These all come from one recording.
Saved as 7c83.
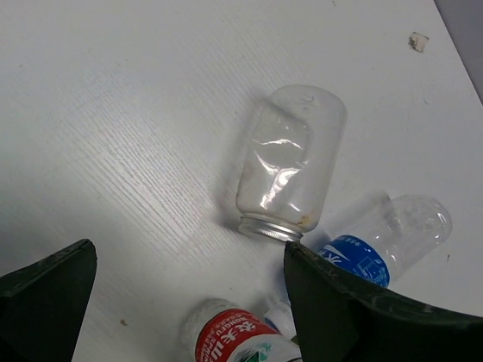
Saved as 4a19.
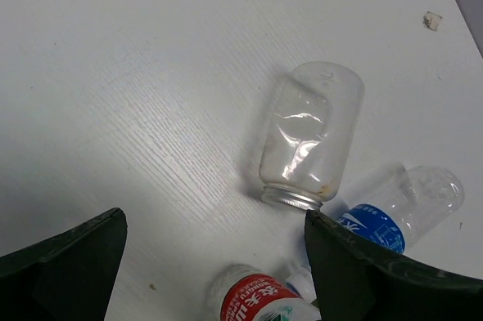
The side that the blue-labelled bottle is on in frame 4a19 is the right.
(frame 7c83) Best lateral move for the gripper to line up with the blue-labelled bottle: right.
